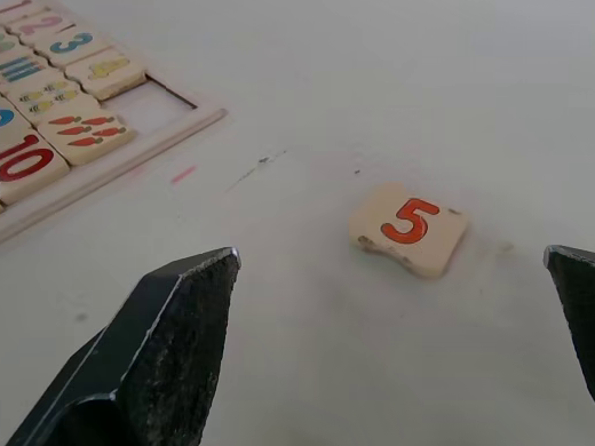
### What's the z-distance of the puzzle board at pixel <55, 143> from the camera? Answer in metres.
About 0.182m from the camera.

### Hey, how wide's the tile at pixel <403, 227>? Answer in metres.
0.035m wide.

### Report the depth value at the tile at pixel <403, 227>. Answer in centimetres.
14.9cm or so.

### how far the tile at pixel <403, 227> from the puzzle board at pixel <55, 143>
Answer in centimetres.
Somewhere around 14.8cm.

